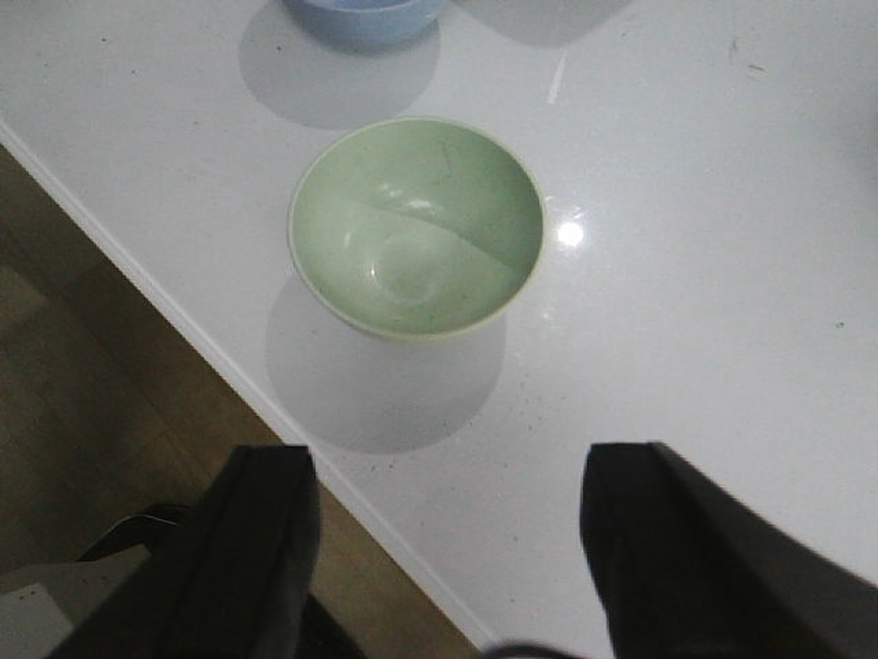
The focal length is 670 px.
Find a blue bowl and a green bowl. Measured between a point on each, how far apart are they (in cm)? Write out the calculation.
Blue bowl: pixel (364, 24), depth ≈ 41.5 cm
Green bowl: pixel (416, 216), depth ≈ 39.7 cm
Gap across the image ≈ 12.4 cm
Depth gap = 41.5 - 39.7 = 1.8 cm
Total distance = sqrt(gap across the image^2 + depth gap^2) = sqrt(12.4^2 + 1.8^2) = 12.5 cm
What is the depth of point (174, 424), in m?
1.05
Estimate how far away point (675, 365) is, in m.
0.38
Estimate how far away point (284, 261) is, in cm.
40.0
